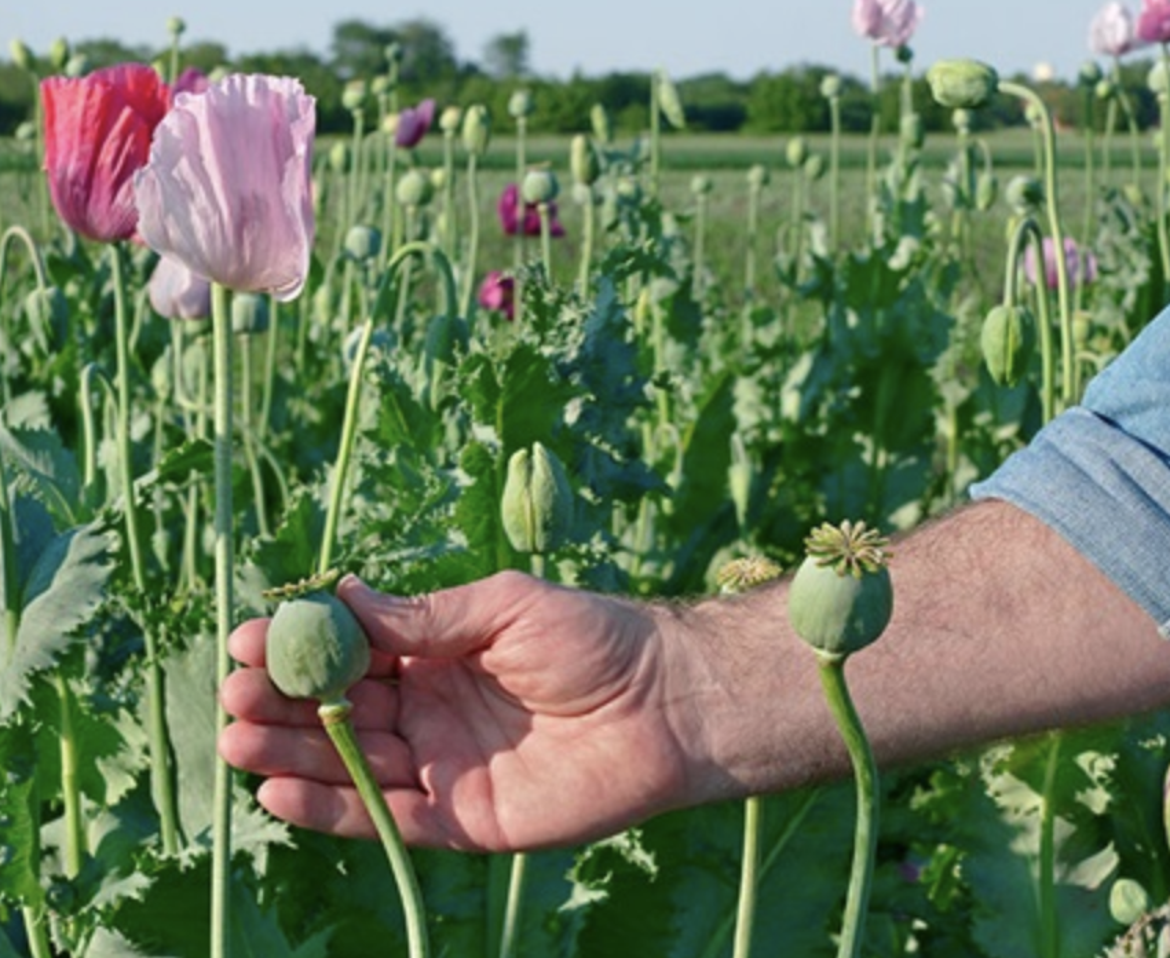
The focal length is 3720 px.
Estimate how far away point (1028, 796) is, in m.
1.84
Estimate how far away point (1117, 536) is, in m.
1.48
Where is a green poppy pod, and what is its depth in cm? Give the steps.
Location: (1008, 343)
Edges: (1005, 384), (1011, 306)
Size in the image = sqrt((1011 - 1005)^2 + (384 - 306)^2) = 78 px
Physical size ≈ 3.9 cm
Depth = focal length * physical size / size in the image = 3720 * 3.9 / 78 = 186.0 cm
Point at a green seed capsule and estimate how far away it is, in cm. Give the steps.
Location: (315, 647)
Edges: (306, 595), (326, 701)
Size in the image = sqrt((326 - 306)^2 + (701 - 595)^2) = 108 px
Physical size ≈ 3.5 cm
Depth = focal length * physical size / size in the image = 3720 * 3.5 / 108 = 120.6 cm
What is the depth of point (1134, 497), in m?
1.47
